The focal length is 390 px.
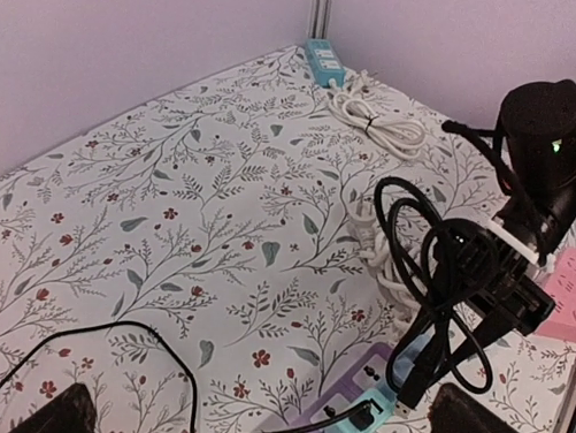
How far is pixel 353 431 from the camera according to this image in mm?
227

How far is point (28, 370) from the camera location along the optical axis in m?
0.288

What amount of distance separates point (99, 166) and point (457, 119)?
645 mm

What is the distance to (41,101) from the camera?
448 mm

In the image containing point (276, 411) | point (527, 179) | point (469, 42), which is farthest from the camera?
point (469, 42)

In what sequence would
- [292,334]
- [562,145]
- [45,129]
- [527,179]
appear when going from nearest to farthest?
[562,145] → [527,179] → [292,334] → [45,129]

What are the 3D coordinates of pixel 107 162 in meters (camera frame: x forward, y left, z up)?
(0.487, 0.243, 0.072)

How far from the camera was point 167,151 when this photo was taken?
0.513m

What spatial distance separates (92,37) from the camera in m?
0.454

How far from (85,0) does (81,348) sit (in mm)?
426

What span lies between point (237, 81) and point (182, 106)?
0.124 meters

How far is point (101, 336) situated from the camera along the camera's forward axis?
1.069 ft

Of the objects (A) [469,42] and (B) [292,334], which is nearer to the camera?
(B) [292,334]

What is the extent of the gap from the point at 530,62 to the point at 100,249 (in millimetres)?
709

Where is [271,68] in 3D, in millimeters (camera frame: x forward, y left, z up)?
(711, 28, 281)

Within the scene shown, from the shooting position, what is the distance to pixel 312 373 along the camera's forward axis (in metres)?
0.329

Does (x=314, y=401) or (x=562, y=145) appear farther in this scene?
(x=314, y=401)

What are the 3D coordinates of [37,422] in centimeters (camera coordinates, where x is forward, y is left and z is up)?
(6.7, 5.5, -4.6)

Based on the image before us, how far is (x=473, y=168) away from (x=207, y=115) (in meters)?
0.419

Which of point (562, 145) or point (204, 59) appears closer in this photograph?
point (562, 145)

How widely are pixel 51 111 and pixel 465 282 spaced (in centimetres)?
53.9

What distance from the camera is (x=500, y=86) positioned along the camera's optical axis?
0.616 metres

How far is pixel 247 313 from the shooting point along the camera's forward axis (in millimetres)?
364
